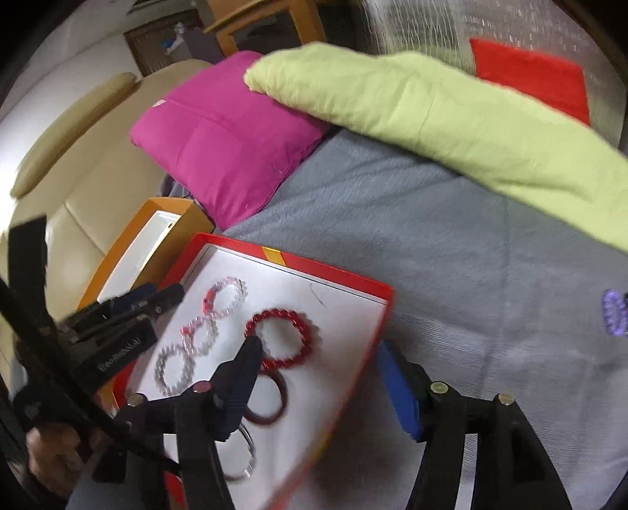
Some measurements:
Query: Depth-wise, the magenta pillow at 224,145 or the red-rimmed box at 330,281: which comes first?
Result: That's the red-rimmed box.
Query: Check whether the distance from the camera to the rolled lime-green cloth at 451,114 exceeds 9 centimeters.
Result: Yes.
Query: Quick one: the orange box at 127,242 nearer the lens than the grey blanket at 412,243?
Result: No.
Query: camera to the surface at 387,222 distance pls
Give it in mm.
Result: Approximately 257 millimeters.
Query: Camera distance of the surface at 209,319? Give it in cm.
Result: Its depth is about 24.2 centimeters.
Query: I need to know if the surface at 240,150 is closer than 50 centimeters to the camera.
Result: Yes.
